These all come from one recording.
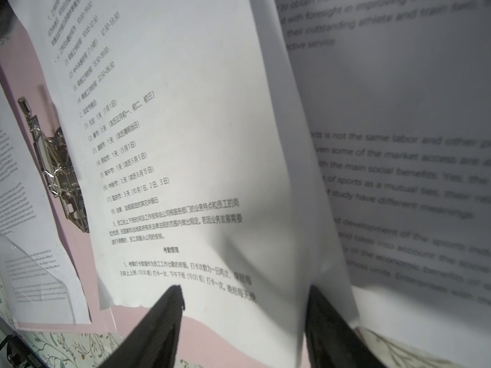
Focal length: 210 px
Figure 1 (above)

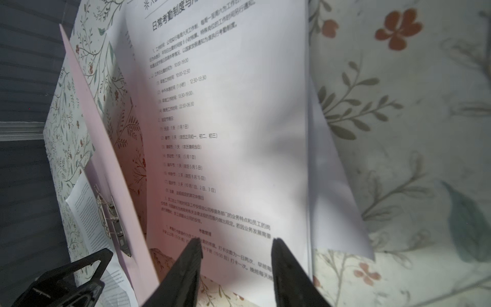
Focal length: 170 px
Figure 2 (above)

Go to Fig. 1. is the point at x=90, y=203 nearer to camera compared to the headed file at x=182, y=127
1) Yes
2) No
2)
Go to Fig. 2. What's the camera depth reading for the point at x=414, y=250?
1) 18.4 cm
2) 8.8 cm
2)
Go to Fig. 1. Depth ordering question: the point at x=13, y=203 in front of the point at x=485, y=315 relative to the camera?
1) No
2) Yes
1)
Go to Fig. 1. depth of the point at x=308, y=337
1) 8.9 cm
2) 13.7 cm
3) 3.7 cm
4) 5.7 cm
1)
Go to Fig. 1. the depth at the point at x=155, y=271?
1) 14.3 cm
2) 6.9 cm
1)
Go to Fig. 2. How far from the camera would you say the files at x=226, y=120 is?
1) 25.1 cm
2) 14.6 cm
2)
